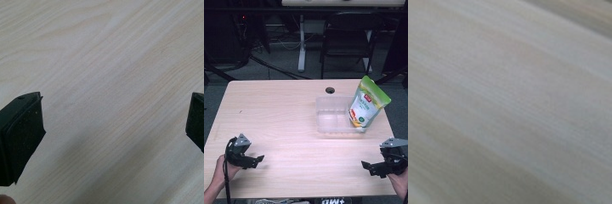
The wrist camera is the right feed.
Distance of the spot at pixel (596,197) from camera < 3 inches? No.
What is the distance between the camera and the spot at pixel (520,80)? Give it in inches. 8.1 inches.
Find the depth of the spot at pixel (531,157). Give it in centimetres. 18.4 centimetres.
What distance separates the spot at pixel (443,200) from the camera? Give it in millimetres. 175 millimetres.
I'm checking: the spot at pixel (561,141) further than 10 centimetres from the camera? Yes.
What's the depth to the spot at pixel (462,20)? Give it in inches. 8.9 inches.
